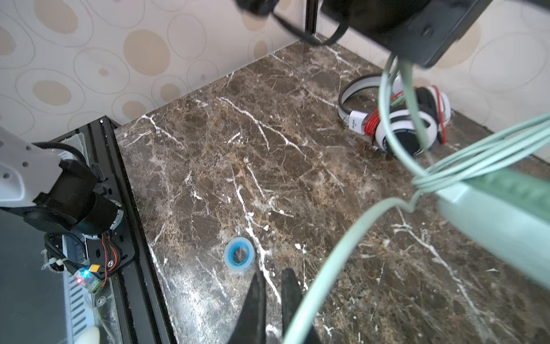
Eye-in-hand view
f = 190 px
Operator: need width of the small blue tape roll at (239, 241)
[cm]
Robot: I'd say 5.1 centimeters.
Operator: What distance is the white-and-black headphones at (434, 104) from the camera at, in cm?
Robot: Its depth is about 34.9 centimeters.
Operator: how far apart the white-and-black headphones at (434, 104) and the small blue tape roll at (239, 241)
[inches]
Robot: I'd say 16.3 inches.
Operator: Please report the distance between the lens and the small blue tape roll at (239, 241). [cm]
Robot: 32.2 centimeters from the camera.
